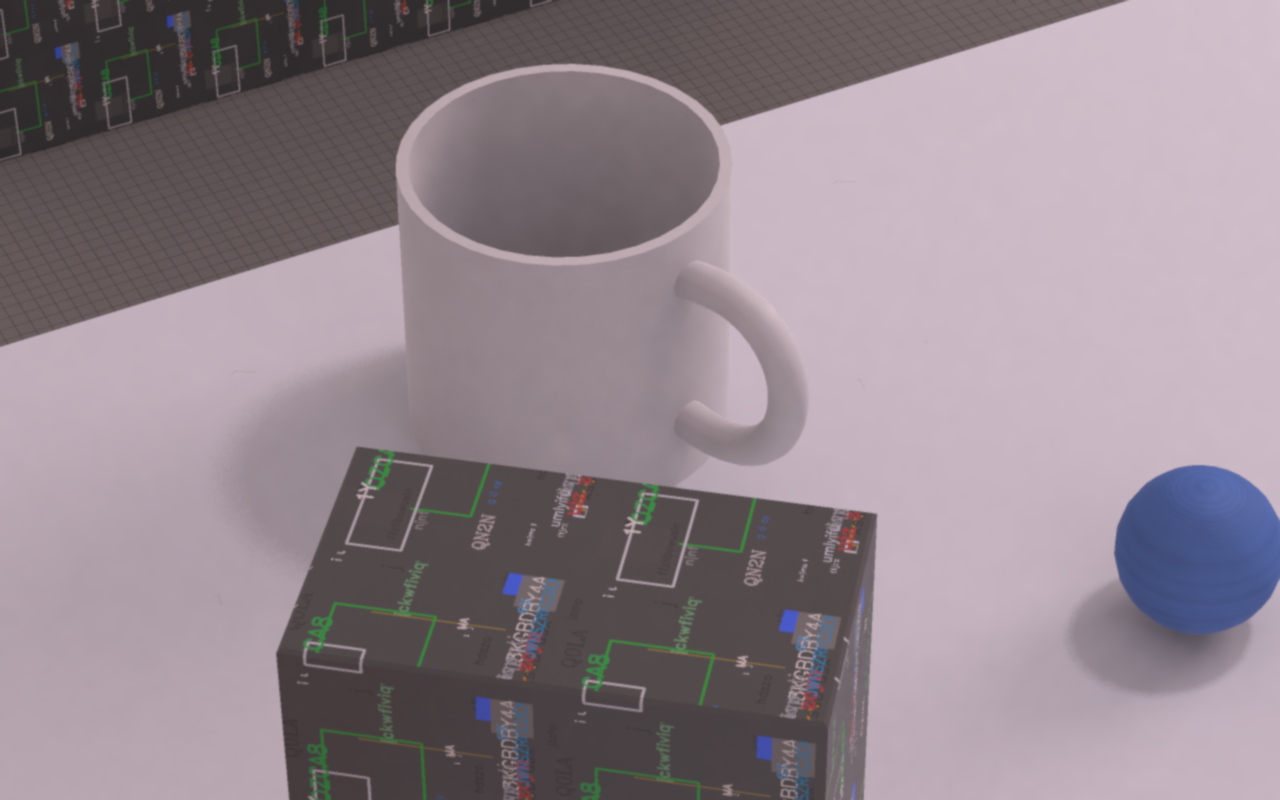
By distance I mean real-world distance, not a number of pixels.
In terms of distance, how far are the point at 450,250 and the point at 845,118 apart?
0.654 ft

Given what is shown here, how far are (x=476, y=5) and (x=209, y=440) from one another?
1.722 meters

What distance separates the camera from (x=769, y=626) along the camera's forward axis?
69.6 cm

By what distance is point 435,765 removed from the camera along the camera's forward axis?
0.703 meters

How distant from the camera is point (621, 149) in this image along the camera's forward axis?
97.6 centimetres

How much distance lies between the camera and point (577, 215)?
993 millimetres

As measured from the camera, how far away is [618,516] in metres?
0.719

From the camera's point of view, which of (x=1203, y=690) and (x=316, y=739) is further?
(x=1203, y=690)

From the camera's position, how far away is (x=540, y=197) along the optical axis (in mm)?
988

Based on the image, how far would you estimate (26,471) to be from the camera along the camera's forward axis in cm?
96.7

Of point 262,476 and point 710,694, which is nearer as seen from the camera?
point 710,694

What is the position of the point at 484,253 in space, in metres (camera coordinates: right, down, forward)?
(-0.036, -0.034, 0.908)

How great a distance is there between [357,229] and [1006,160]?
1476 mm

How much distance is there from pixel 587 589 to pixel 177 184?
73.92 inches

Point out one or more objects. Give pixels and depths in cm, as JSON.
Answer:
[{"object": "mug", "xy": [586, 324], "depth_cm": 91.6}]

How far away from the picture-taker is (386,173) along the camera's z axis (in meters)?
2.558

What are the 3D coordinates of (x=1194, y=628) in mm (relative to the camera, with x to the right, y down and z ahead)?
(130, 53, 906)

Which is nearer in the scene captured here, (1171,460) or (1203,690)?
(1203,690)
